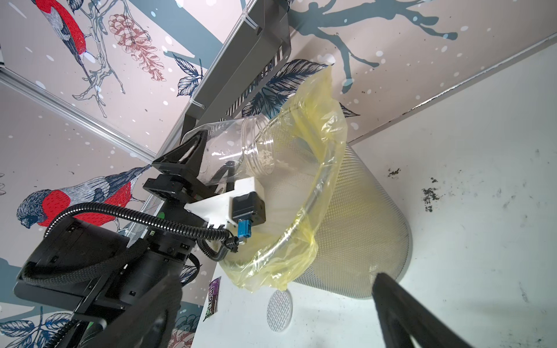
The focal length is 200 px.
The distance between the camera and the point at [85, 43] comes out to 56.1 cm.
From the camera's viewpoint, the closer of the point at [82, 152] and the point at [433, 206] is the point at [433, 206].
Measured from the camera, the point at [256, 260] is 20.9 cm away.
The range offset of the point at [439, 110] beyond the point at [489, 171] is 11.6 cm.
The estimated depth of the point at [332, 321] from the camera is 39.4 cm.
